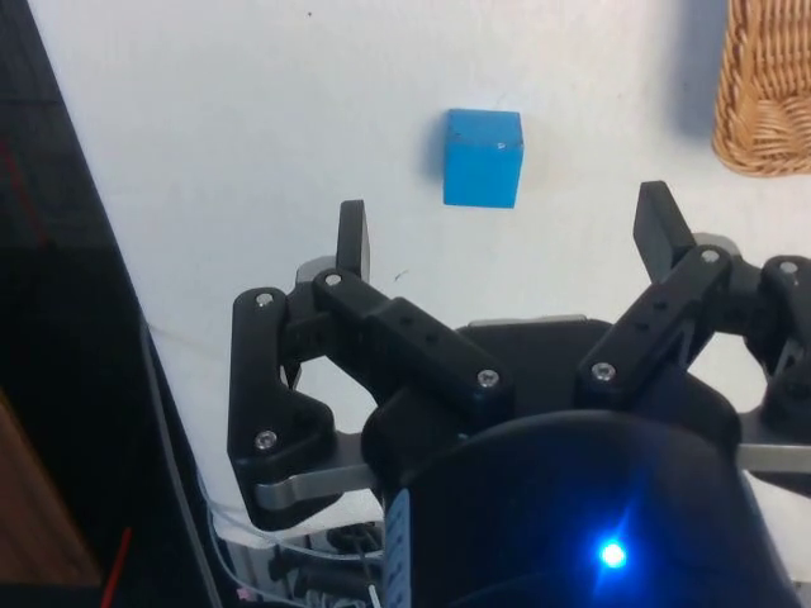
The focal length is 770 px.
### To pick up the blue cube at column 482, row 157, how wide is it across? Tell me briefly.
Close to 0.052 m.

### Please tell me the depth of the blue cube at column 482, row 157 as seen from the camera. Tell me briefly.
I'd say 0.510 m.

